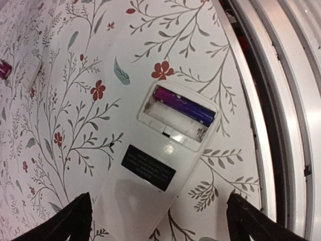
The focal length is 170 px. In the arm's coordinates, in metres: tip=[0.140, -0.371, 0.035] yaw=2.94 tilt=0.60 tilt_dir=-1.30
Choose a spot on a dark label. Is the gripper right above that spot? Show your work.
Dark label: pixel (148, 167)
Going straight down, the gripper lands at: (165, 197)
Error right in the image: about -0.012 m
Error up in the image: about 0.020 m
Image right, in the arm's axes = (cos(yaw), sin(yaw)) = (cos(2.94), sin(2.94)) = (-0.980, 0.200)
Image up, in the arm's axes = (-sin(yaw), cos(yaw)) = (-0.200, -0.980)
Move = error right * image right + error up * image up = -0.012 * (-0.980, 0.200) + 0.020 * (-0.200, -0.980) = (0.008, -0.022) m
New position = tip + move = (0.140, -0.371) + (0.008, -0.022) = (0.148, -0.393) m
Length of the move = sqrt(0.008^2 + (-0.022)^2) = 0.023 m
Lined up (within 0.02 m)? 0.023 >= 0.02, so no
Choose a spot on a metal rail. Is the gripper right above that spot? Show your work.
Metal rail: pixel (281, 125)
Going straight down, the gripper lands at: (165, 197)
Error right in the image: about 0.083 m
Error up in the image: about 0.047 m
Image right, in the arm's axes = (cos(yaw), sin(yaw)) = (cos(2.94), sin(2.94)) = (-0.980, 0.200)
Image up, in the arm's axes = (-sin(yaw), cos(yaw)) = (-0.200, -0.980)
Move = error right * image right + error up * image up = 0.083 * (-0.980, 0.200) + 0.047 * (-0.200, -0.980) = (-0.091, -0.029) m
New position = tip + move = (0.140, -0.371) + (-0.091, -0.029) = (0.049, -0.400) m
Length of the move = sqrt((-0.091)^2 + (-0.029)^2) = 0.096 m
Lined up (within 0.02 m)? 0.096 >= 0.02, so no
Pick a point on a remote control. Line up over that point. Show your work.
Remote control: pixel (165, 145)
Going straight down, the gripper lands at: (165, 197)
Error right in the image: about 0.000 m
Error up in the image: about 0.035 m
Image right, in the arm's axes = (cos(yaw), sin(yaw)) = (cos(2.94), sin(2.94)) = (-0.980, 0.200)
Image up, in the arm's axes = (-sin(yaw), cos(yaw)) = (-0.200, -0.980)
Move = error right * image right + error up * image up = 0.000 * (-0.980, 0.200) + 0.035 * (-0.200, -0.980) = (-0.007, -0.034) m
New position = tip + move = (0.140, -0.371) + (-0.007, -0.034) = (0.133, -0.405) m
Length of the move = sqrt((-0.007)^2 + (-0.034)^2) = 0.035 m
Lined up to begin with (within 0.02 m)? 0.035 >= 0.02, so no
